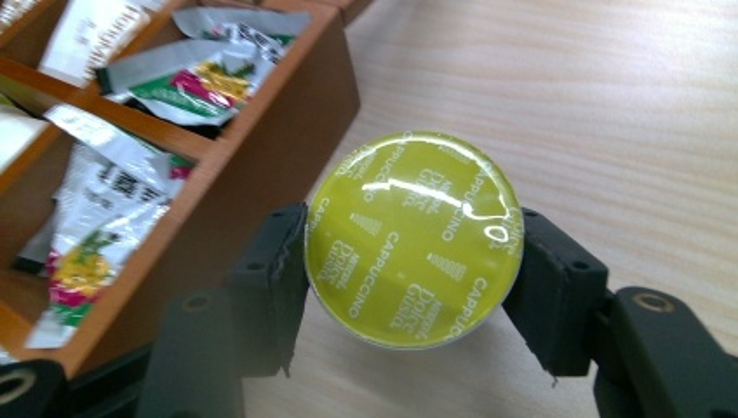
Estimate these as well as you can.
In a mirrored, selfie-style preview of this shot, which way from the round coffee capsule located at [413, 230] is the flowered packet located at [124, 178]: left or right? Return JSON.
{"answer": "right"}

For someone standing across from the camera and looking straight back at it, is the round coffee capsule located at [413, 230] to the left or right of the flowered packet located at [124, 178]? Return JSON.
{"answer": "left"}

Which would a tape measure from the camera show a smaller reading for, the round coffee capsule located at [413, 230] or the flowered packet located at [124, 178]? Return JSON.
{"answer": "the round coffee capsule"}

